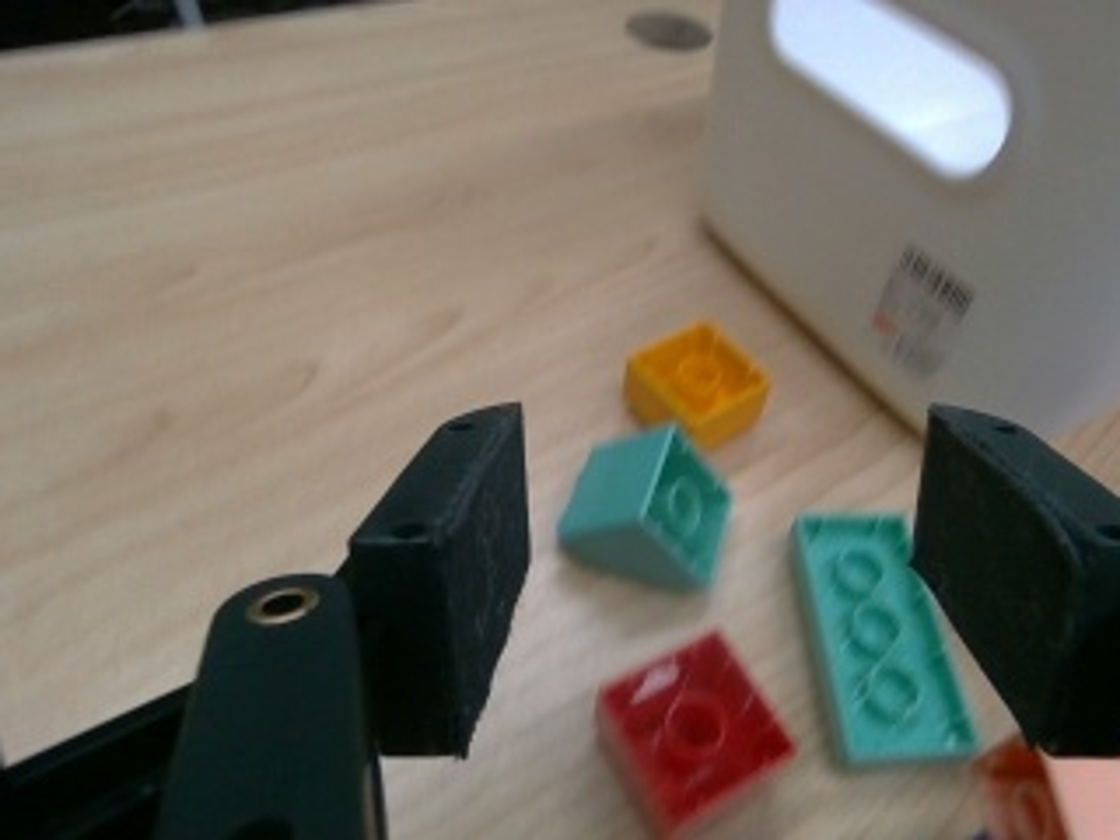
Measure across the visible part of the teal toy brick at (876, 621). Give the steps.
Actual size ≈ 6.3 cm
Endpoints: (850, 515), (910, 756)
Apparent size = √((910 − 850)² + (756 − 515)²) = 248 px
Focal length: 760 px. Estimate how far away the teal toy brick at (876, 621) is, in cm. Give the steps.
Depth = focal length × actual size / apparent size = 760 × 6.3 / 248 = 19.3 cm
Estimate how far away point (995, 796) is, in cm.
17.3
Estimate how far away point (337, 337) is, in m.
0.247
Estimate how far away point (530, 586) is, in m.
0.200
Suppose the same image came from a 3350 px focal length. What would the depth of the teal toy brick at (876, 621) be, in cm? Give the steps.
Depth = focal length × actual size / apparent size = 3350 × 6.3 / 248 = 85.1 cm
